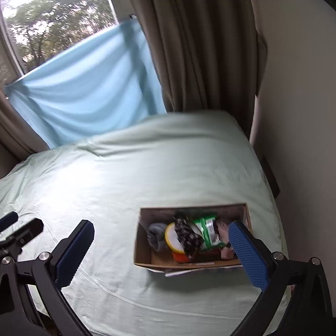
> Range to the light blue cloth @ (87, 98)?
87.3 centimeters
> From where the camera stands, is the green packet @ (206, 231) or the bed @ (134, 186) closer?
the green packet
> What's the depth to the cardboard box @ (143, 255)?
37.7 centimeters
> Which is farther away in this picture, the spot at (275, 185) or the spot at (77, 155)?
the spot at (77, 155)
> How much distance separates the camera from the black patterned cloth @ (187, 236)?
34.4 centimeters
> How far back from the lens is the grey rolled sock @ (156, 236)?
39.2 centimeters
